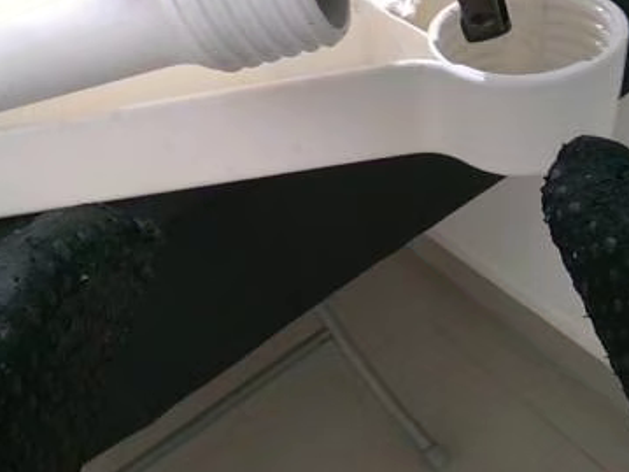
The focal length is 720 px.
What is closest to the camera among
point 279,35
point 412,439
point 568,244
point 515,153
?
point 568,244

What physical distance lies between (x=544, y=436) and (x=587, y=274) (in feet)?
2.753

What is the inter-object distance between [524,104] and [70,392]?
0.447 feet

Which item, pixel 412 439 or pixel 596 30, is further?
pixel 412 439

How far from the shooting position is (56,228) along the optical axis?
0.083m

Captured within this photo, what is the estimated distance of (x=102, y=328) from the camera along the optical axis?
0.085m

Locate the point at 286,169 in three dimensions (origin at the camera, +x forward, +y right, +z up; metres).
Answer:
(0.220, -0.008, 0.021)

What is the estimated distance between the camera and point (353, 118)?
0.660 feet

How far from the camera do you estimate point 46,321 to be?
72 millimetres

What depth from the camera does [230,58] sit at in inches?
6.46

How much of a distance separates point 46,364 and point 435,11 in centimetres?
16.8

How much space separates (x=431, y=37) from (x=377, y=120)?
0.028 metres

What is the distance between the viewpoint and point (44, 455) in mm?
71

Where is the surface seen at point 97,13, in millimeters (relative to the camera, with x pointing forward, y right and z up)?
(160, -50, 51)

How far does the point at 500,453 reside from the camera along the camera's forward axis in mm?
857

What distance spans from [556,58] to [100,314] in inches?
6.27

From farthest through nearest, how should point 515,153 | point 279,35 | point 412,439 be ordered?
point 412,439 → point 515,153 → point 279,35

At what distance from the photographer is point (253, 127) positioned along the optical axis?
0.685 feet

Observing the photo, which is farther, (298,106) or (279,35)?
(298,106)

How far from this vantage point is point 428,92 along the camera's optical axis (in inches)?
7.38

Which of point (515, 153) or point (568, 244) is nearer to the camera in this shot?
point (568, 244)

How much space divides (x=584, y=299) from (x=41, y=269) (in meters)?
0.064

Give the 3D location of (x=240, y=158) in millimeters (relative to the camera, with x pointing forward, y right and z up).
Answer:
(220, -23, 24)
